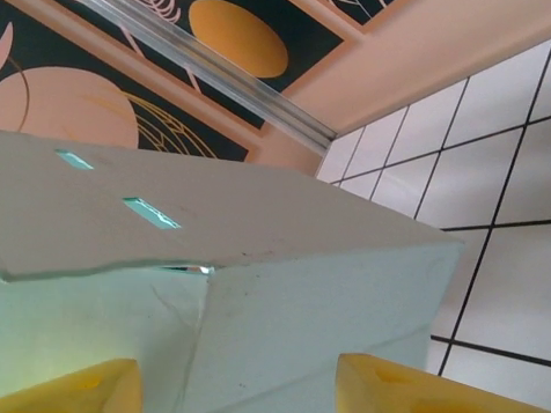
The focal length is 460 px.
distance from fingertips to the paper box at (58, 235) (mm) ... 46
